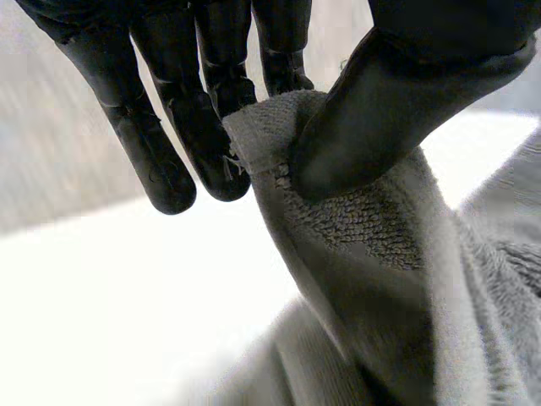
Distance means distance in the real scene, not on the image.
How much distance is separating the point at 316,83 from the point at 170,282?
50.3cm

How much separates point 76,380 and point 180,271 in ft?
0.480

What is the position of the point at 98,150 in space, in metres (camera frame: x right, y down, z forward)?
(-0.303, -0.096, 0.578)

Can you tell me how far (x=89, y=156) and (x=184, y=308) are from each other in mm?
387

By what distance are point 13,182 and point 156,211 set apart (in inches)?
9.34

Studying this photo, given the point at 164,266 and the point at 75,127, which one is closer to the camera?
the point at 164,266

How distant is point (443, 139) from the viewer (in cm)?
68.4

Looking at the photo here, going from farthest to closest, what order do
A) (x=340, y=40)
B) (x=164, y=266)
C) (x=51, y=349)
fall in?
(x=340, y=40) → (x=164, y=266) → (x=51, y=349)

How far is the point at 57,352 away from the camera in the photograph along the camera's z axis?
304mm

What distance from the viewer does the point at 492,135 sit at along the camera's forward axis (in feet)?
2.082

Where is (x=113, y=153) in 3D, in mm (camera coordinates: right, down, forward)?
(-281, -93, 589)

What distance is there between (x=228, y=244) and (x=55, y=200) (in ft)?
1.191

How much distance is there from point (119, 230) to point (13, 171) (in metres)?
0.207

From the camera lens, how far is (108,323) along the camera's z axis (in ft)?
1.081

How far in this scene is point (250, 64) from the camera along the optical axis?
24.53 inches

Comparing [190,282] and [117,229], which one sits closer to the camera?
[190,282]

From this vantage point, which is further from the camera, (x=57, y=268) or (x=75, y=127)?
(x=75, y=127)

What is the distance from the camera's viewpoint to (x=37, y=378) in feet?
0.921

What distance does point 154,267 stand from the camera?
0.410 metres

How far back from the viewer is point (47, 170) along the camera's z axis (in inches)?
22.07

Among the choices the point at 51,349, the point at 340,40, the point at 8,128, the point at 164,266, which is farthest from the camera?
the point at 340,40

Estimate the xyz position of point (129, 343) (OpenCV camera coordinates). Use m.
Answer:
(-0.129, 0.126, 0.301)

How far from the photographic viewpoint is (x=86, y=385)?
269 millimetres
